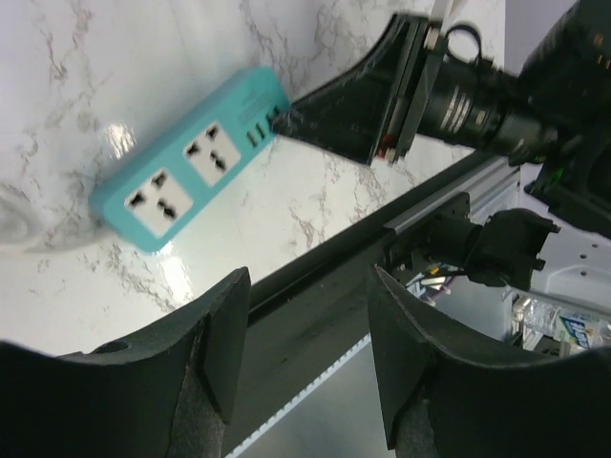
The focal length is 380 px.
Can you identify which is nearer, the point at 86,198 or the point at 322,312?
the point at 86,198

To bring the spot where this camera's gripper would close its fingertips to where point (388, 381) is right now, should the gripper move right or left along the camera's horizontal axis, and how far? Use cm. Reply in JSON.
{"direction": "right", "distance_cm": 2.4}

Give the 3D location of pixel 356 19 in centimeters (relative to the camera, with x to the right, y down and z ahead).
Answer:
(4.4, -20.7, 36.3)

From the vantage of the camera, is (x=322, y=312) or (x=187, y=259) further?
(x=322, y=312)

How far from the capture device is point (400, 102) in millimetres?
259

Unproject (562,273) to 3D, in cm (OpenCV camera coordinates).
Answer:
(26.5, 4.5, 38.9)

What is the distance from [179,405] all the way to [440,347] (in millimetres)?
52

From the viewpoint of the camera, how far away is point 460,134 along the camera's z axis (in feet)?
0.892

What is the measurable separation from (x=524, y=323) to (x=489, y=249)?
0.576 meters

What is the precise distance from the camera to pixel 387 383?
4.33 inches

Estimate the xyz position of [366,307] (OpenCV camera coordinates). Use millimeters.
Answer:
(68, 95, 462)

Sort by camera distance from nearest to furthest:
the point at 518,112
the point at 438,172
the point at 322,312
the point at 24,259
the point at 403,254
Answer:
the point at 24,259 → the point at 518,112 → the point at 322,312 → the point at 403,254 → the point at 438,172

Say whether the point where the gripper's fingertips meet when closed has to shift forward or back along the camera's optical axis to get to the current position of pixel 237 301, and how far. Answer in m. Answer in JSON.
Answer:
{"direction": "back", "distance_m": 0.025}

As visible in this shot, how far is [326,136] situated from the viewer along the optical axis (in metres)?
0.281

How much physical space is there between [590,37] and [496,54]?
0.429 metres

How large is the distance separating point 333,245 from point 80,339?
249 millimetres

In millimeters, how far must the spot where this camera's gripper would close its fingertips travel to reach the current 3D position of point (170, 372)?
86

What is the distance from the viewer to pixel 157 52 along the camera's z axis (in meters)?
0.252

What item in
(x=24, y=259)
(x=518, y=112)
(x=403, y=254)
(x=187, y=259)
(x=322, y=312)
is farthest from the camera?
(x=403, y=254)

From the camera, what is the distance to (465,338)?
8.0cm

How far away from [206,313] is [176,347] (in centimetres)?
2.3

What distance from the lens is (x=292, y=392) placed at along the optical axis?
40.6 cm

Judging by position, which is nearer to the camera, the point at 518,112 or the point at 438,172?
the point at 518,112

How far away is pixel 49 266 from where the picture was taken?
236mm

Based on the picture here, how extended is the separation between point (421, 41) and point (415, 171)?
0.863 ft

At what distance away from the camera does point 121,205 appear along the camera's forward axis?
0.229m

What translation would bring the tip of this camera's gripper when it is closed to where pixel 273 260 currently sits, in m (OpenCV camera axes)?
(-0.034, 0.010, 0.208)
